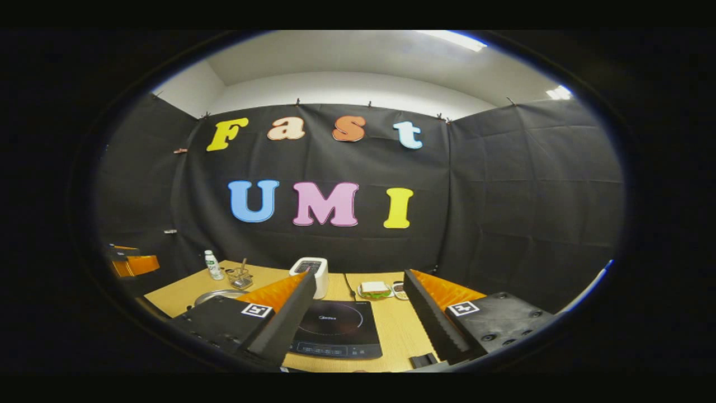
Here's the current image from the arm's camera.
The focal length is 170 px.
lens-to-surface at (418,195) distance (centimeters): 99.8
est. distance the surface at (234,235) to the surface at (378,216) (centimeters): 94.2
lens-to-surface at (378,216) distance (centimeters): 98.2
